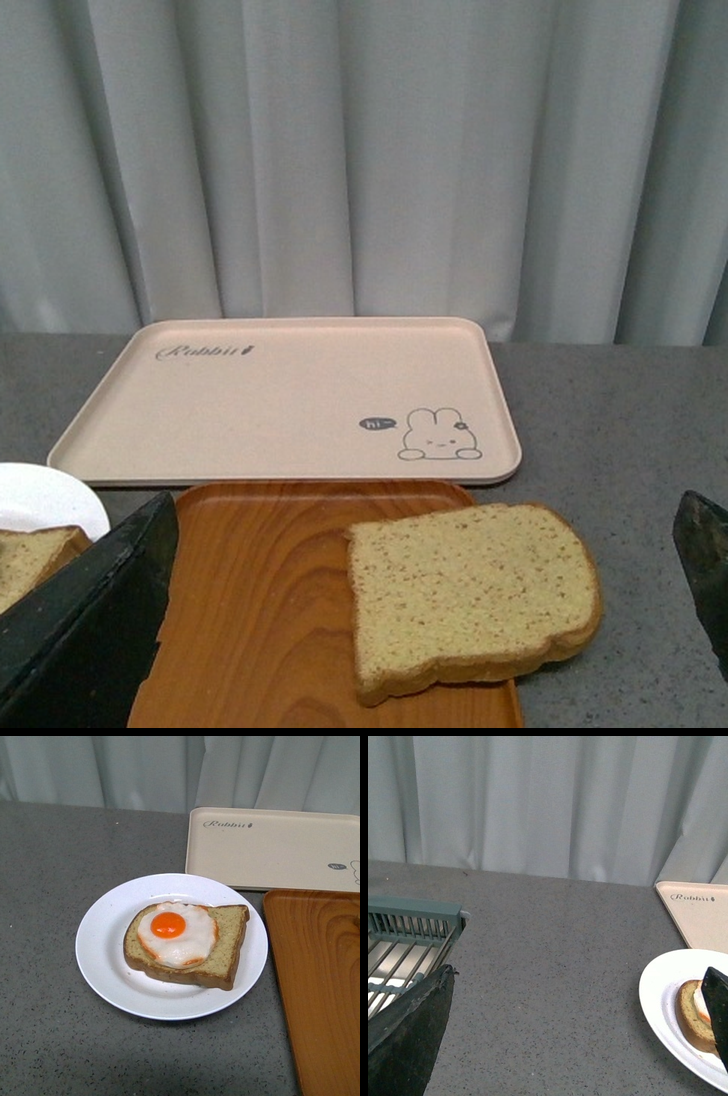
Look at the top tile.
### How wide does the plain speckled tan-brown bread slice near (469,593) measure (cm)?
14.0 cm

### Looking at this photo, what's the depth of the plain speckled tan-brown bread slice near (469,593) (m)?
0.345 m

